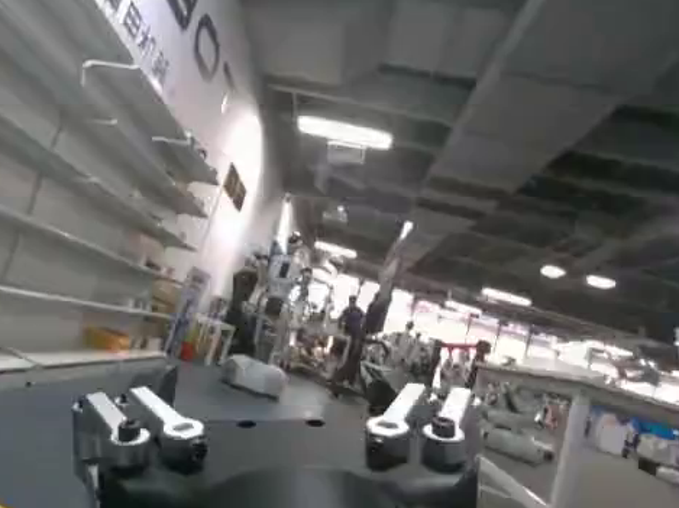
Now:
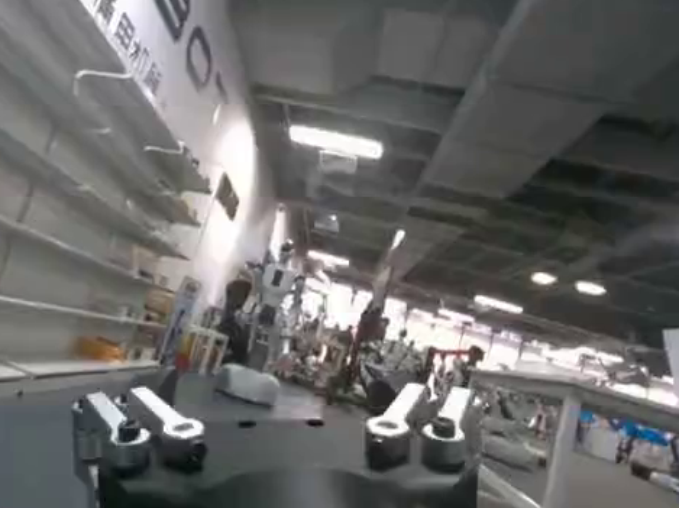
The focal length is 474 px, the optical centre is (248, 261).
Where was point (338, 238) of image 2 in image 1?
[345, 229]
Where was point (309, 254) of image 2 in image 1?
[316, 244]
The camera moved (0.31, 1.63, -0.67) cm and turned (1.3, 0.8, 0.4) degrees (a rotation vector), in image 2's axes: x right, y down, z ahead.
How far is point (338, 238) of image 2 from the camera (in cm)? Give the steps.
In image 1: (345, 229)
Lens distortion: small
Without the rotation = (345, 229) rotated by (-1.3, -0.8, -0.4) degrees = (338, 239)
Parallax in y = 239 - 238 = 1 px, too small to triangulate
Estimated depth ≈ 599.3 cm
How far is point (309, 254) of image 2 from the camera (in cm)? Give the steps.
In image 1: (316, 244)
Lens distortion: small
Without the rotation = (316, 244) rotated by (-1.3, -0.8, -0.4) degrees = (309, 254)
Parallax in x = 309 - 309 = 0 px, too small to triangulate
Estimated depth ≈ 605.9 cm
